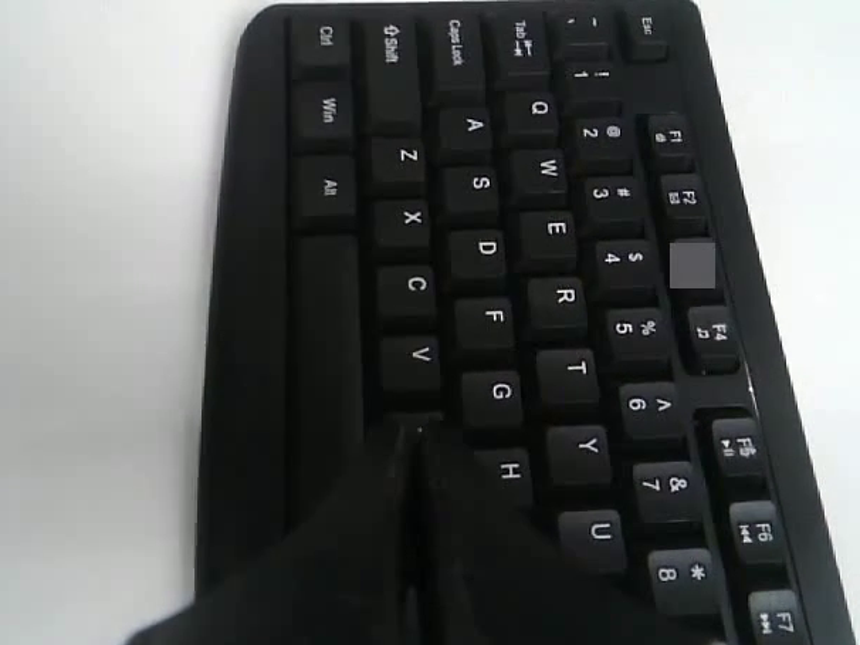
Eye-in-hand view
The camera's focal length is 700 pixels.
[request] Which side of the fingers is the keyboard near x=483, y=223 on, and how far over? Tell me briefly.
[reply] From here, 0.020 meters to the right.
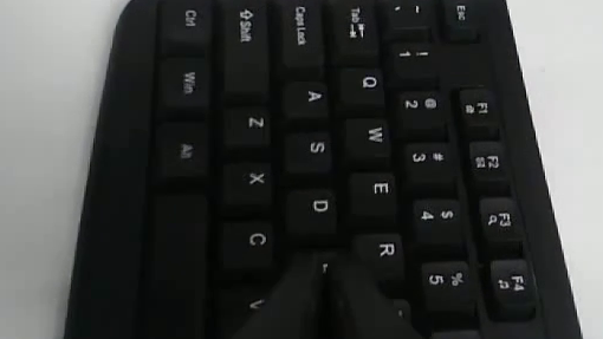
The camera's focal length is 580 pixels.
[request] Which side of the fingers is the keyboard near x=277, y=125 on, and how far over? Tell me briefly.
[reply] From here, 0.013 meters to the left.
